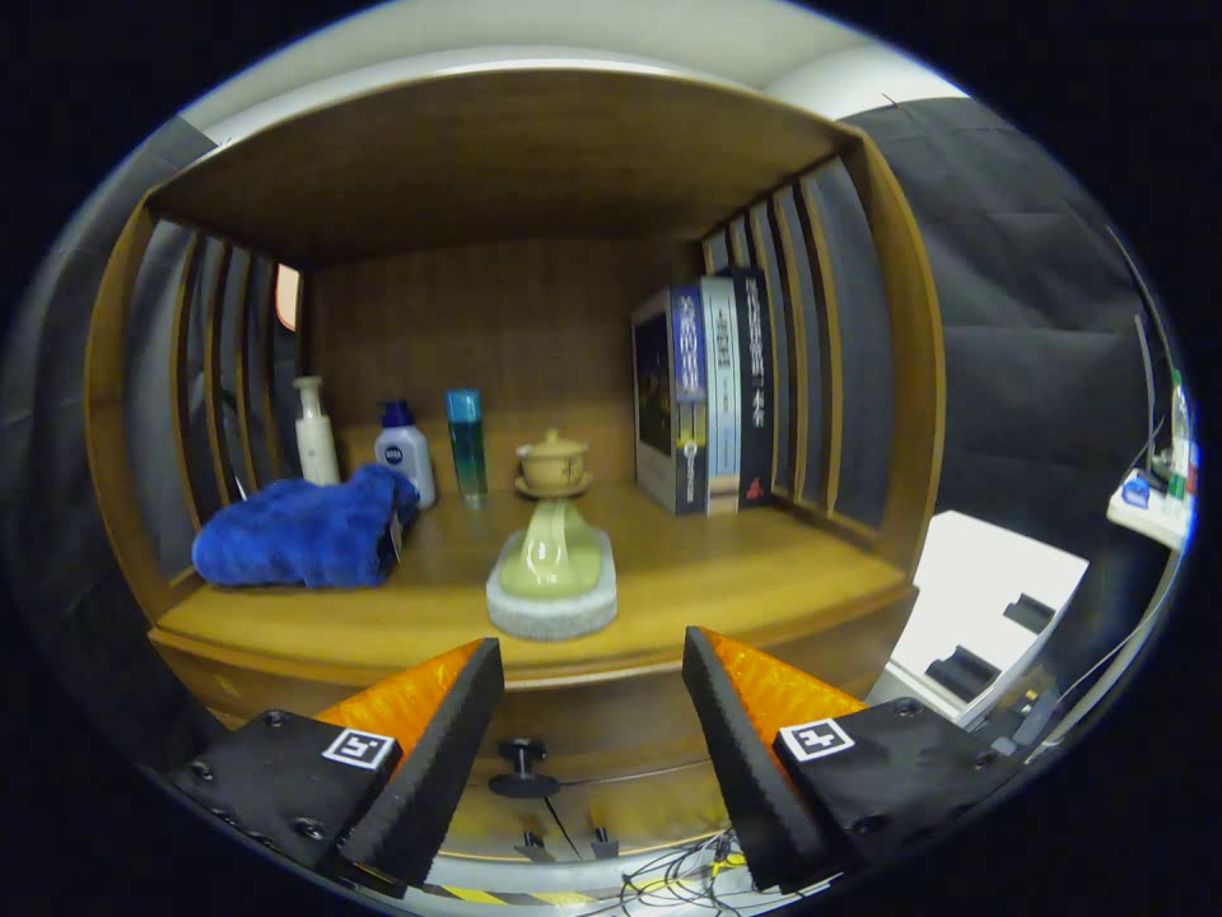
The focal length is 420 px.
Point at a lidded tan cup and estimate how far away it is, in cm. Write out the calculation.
Location: (553, 464)
Edges: (520, 461), (585, 458)
Apparent span = sqrt((585 - 520)**2 + (461 - 458)**2) = 65 px
Actual span ~ 7.3 cm
Distance = focal length * actual span / apparent span = 420 * 7.3 / 65 = 47.2 cm
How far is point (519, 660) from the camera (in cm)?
19.4
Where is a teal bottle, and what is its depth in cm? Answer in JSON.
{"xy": [465, 443], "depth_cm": 44.4}
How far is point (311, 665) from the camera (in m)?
0.172
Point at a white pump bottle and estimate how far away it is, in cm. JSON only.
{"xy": [316, 433], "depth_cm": 40.3}
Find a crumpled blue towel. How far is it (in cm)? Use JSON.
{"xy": [306, 533], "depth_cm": 24.2}
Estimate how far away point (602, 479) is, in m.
0.559
